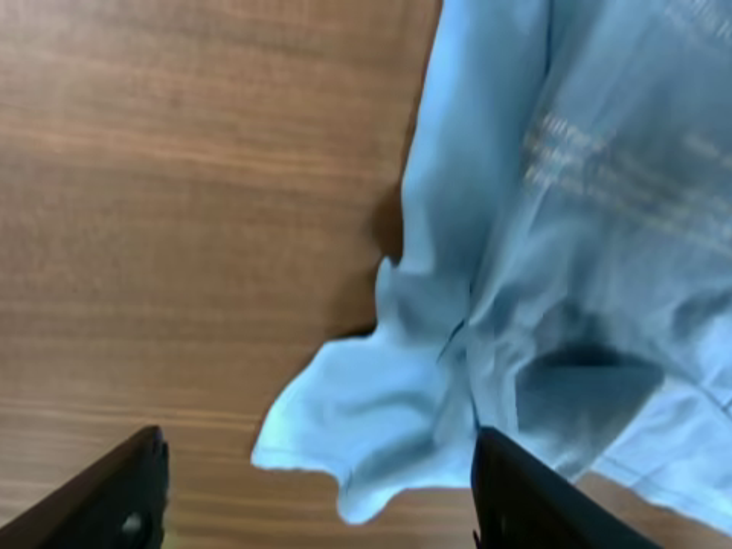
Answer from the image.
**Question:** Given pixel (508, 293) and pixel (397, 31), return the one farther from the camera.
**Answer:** Pixel (508, 293).

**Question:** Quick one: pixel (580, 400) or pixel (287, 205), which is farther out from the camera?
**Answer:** Pixel (580, 400).

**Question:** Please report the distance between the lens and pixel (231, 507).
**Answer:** About 12.2 inches.

